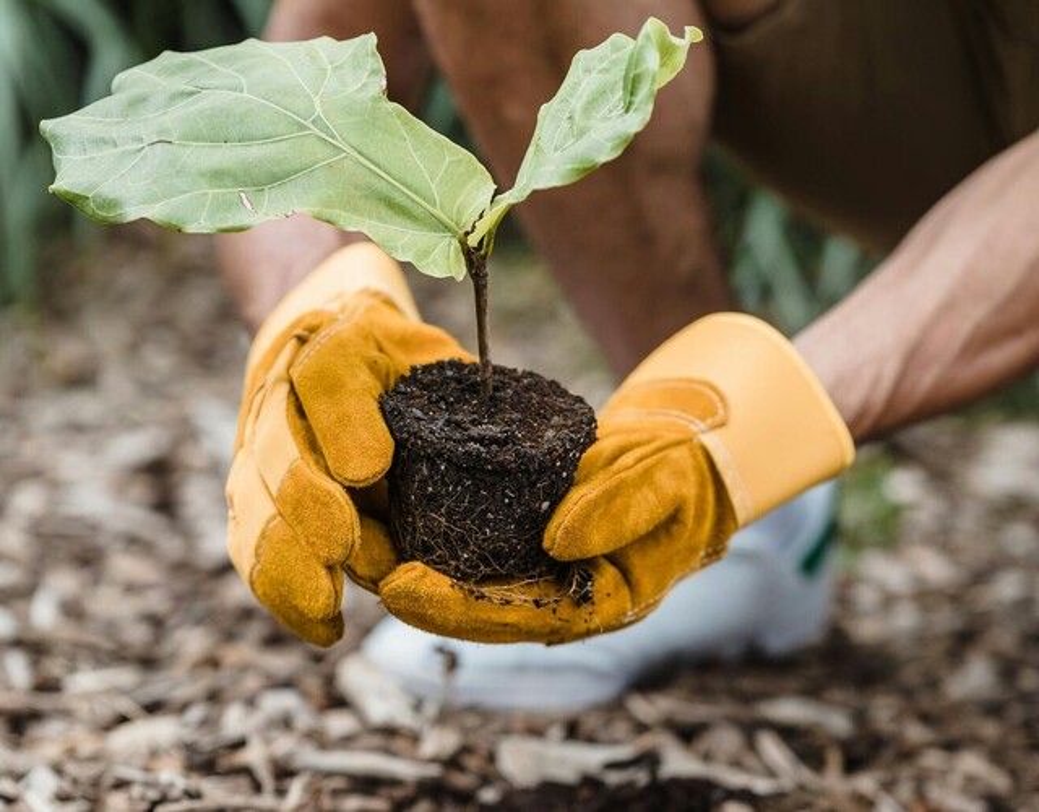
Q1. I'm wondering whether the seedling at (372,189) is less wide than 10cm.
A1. No.

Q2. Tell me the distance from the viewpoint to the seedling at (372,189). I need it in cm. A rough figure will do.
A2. 91cm.

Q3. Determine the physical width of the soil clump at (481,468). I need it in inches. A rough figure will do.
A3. 4in.

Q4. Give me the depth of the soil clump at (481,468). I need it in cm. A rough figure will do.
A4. 91cm.

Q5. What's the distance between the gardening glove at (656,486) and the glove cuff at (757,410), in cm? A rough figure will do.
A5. 9cm.

